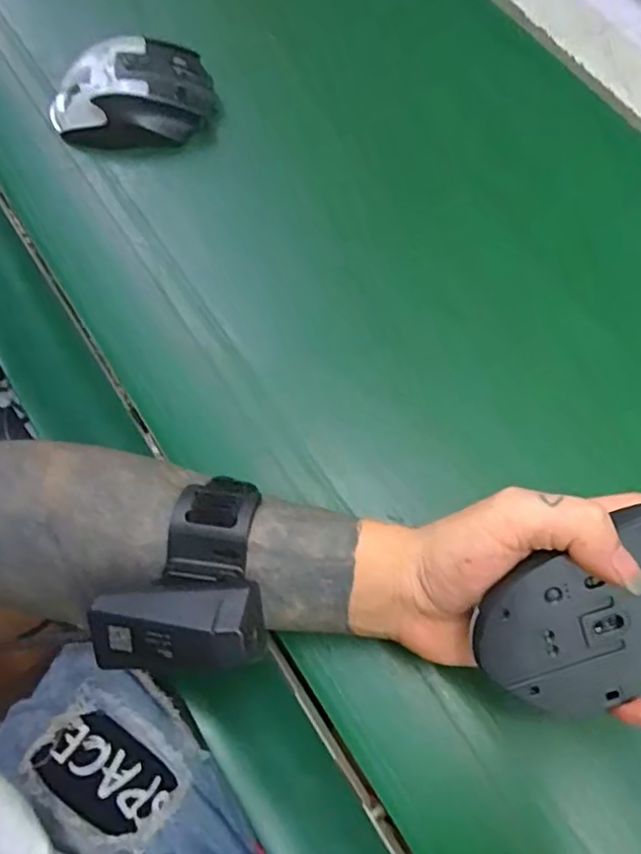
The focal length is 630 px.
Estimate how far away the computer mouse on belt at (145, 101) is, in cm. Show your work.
Endpoints: (49, 105), (220, 105)
Actual span ≈ 12.4 cm
Span in the image = 220 − 49 = 171 px
Depth = focal length × actual span / span in the image = 630 × 12.4 / 171 = 45.7 cm
